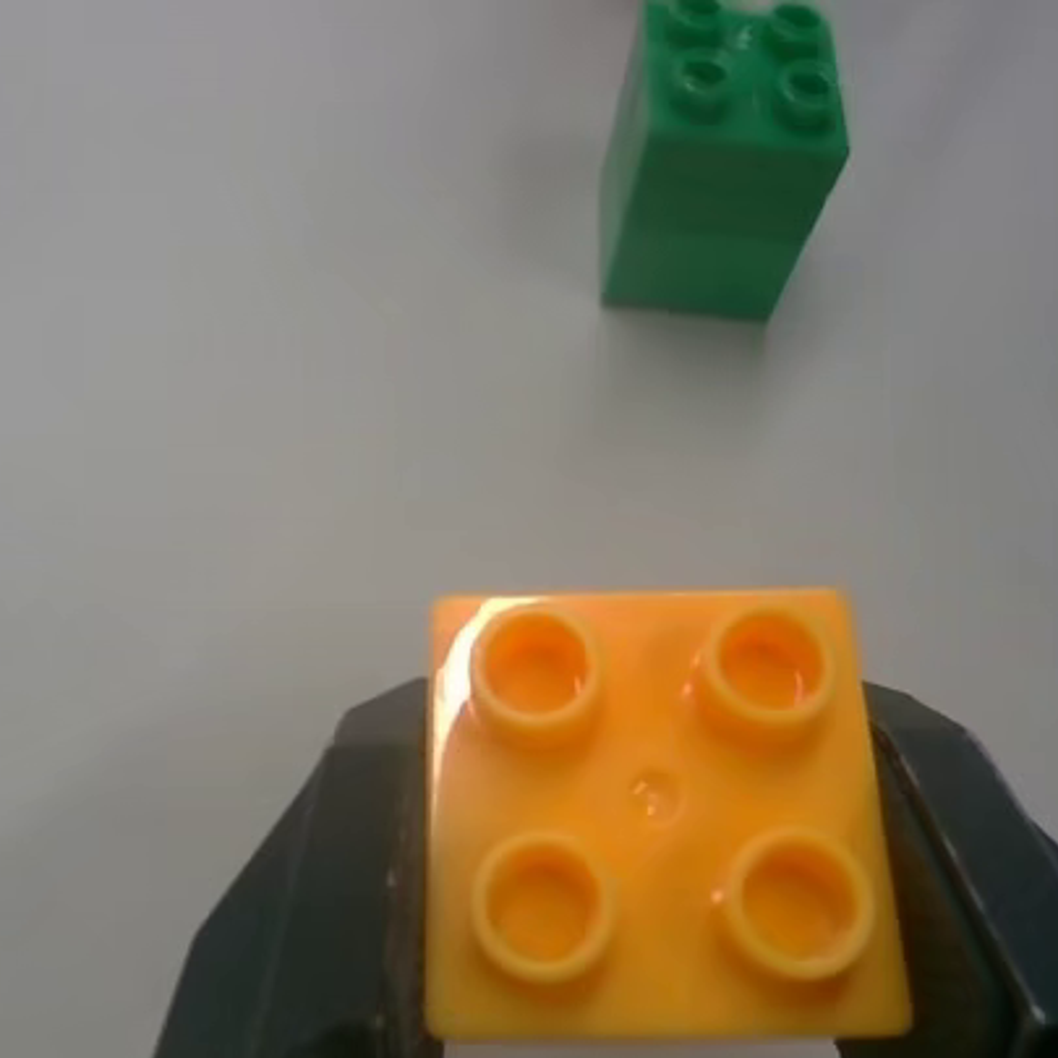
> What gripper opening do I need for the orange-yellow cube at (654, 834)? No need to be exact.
3 cm
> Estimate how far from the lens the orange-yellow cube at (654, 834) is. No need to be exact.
7 cm
